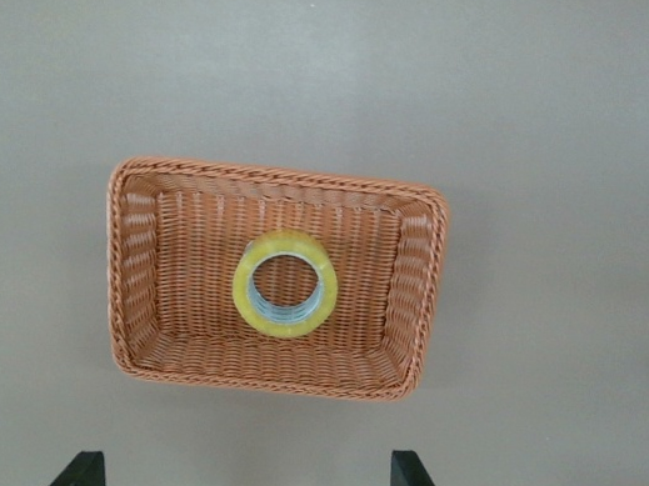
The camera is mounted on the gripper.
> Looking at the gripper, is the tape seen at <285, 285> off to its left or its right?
Right.
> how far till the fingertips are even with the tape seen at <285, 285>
16.0 inches.
